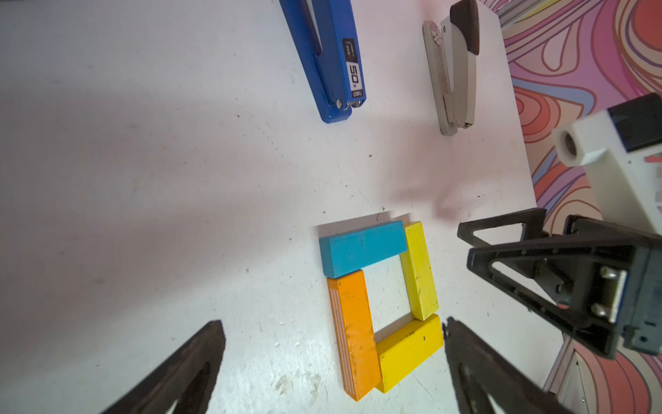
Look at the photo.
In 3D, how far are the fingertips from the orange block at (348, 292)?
0.085 metres.
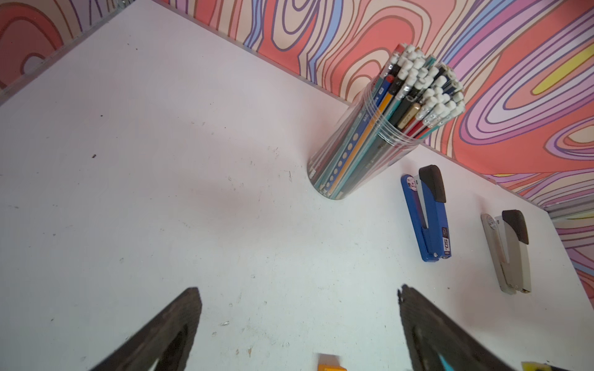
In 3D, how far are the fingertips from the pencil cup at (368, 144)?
0.173 metres.
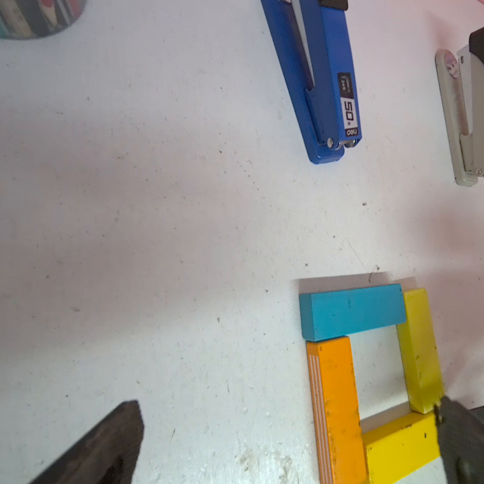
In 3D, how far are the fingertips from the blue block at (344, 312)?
0.122 metres.
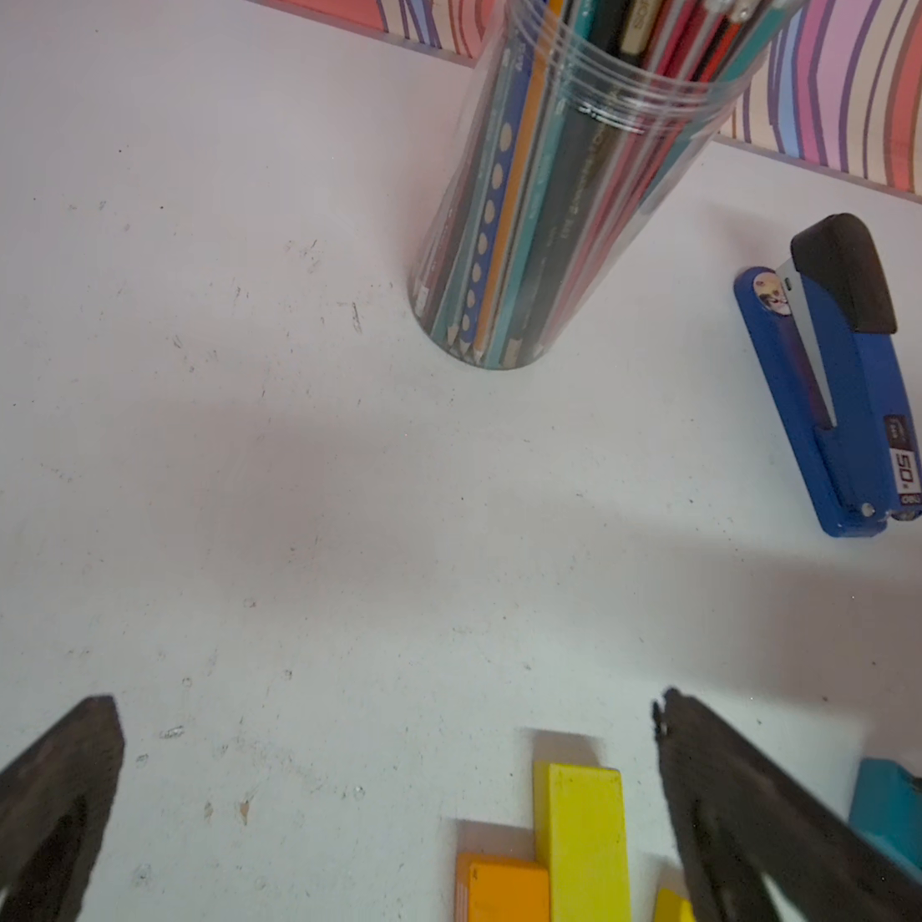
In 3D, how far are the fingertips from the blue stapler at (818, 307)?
0.312 metres.
